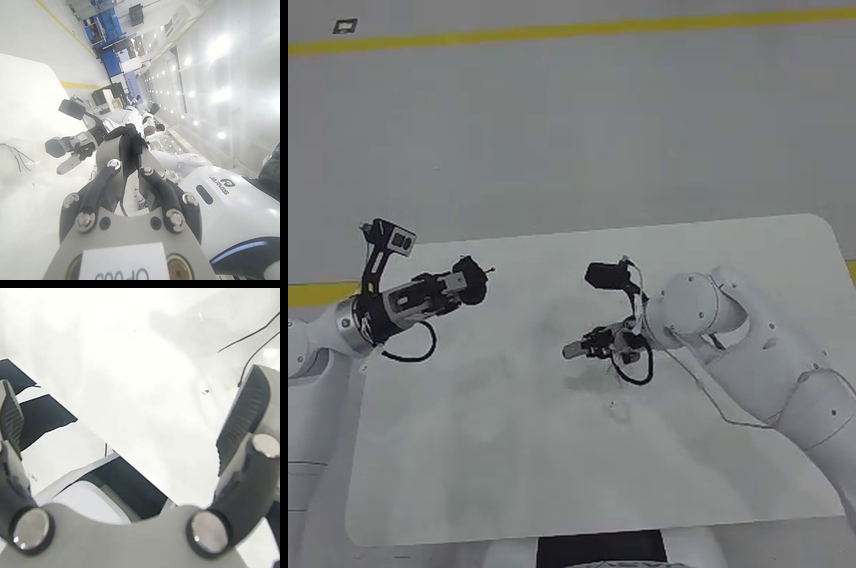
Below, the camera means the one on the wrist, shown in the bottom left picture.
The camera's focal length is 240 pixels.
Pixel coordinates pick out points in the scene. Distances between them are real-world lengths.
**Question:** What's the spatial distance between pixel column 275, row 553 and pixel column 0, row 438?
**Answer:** 33 cm

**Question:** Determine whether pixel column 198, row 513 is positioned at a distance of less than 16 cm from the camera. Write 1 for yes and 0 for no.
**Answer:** 1

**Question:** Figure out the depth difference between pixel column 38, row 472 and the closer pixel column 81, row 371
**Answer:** 257 cm

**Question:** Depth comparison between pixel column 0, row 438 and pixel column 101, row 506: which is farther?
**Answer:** Pixel column 101, row 506

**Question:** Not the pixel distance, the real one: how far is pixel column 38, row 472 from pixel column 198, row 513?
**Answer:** 312 cm

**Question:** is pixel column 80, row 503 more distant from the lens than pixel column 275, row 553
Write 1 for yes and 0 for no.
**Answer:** 1

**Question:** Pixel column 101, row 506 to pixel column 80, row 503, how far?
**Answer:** 4 cm

